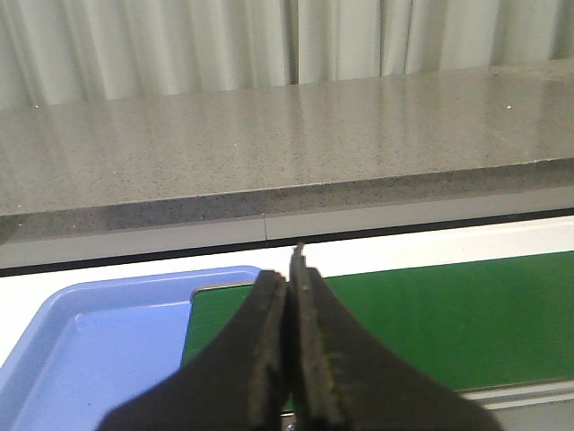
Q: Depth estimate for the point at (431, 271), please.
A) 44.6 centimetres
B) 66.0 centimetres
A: A
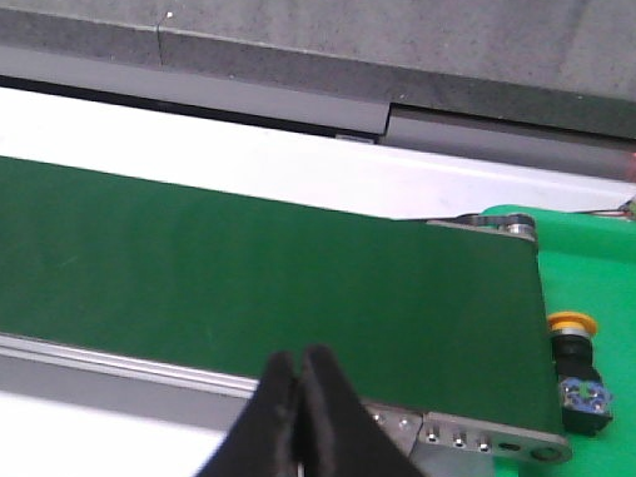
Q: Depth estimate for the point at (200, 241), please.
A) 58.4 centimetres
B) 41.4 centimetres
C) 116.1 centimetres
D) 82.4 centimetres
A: B
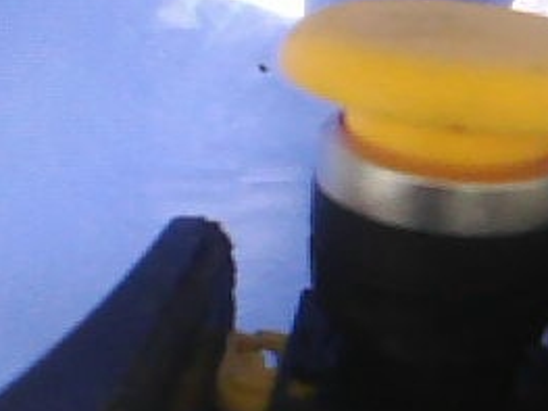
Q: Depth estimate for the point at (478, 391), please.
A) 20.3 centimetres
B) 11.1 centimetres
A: B
